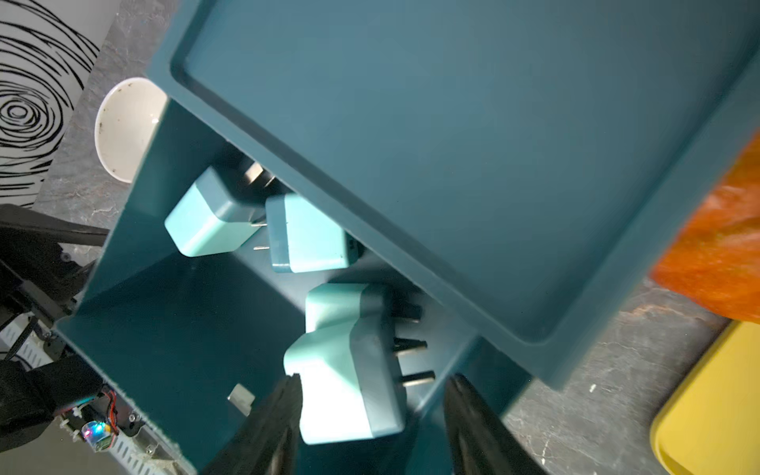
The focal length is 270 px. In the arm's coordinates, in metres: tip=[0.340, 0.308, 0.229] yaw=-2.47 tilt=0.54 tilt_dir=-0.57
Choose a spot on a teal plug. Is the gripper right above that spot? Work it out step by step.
Teal plug: at (209, 223)
Spot straight below the gripper: (382, 364)
Offset right in the image ≈ -0.092 m
Offset up in the image ≈ 0.058 m
Image right, in the arm's axes = (cos(yaw), sin(yaw)) = (cos(-2.47), sin(-2.47)) = (-0.783, -0.622)
Image up, in the arm's axes = (-sin(yaw), cos(yaw)) = (0.622, -0.783)
Move = offset right × image right + offset up × image up = -0.092 × (-0.783, -0.622) + 0.058 × (0.622, -0.783) = (0.108, 0.012) m
Target = tip + move = (0.340, 0.308) + (0.108, 0.012) = (0.448, 0.320) m
Distance to move = √(0.108² + 0.012²) = 0.109 m
Lined up (within 0.02 m)? 0.109 ≥ 0.02, so no
